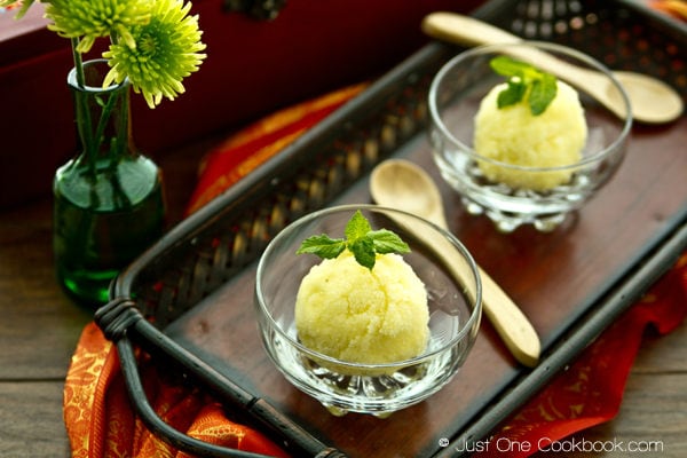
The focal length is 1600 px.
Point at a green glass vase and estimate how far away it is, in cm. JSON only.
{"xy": [103, 190], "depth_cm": 69.6}
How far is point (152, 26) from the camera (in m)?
0.608
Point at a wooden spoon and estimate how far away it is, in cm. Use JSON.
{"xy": [592, 83], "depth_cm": 79.2}
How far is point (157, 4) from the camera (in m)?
0.608
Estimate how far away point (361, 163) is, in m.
0.778
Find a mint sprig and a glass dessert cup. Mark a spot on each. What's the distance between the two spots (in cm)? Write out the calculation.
Mint sprig: pixel (356, 243), depth: about 65.3 cm
Glass dessert cup: pixel (358, 377), depth: about 66.7 cm
Offset across the image: about 5.6 cm
Depth offset = 66.7 - 65.3 = 1.4 cm
Straight-line distance = sqrt(offset across the image^2 + depth offset^2) = sqrt(5.6^2 + 1.4^2) = 5.8 cm
